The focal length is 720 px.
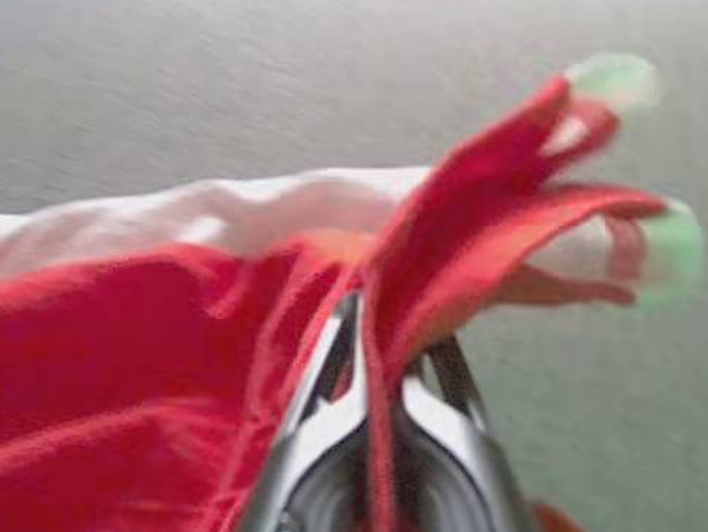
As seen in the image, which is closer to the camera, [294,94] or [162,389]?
[162,389]

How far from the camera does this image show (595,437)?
0.670 ft

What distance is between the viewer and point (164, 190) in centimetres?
25.7

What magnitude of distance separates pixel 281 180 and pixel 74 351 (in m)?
0.079

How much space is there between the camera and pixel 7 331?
0.664ft

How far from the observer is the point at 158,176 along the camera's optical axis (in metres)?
0.260

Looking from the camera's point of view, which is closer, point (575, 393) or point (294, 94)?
point (575, 393)

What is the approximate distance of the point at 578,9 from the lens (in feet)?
0.973

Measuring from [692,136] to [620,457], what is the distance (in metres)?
0.125

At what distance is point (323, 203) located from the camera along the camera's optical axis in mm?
224

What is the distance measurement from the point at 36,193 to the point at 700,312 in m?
0.227

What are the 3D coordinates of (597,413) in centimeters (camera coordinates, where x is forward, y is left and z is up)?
(20.8, -6.9, -4.2)

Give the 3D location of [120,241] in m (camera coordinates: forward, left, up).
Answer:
(0.225, 0.072, 0.008)

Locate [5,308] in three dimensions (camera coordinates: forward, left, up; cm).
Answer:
(20.2, 9.6, -1.1)

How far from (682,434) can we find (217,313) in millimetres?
133

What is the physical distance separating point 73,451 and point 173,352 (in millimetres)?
34

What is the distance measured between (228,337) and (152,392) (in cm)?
2.5

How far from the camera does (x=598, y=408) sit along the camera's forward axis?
0.208m

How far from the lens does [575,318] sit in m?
0.222

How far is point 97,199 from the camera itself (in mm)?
256
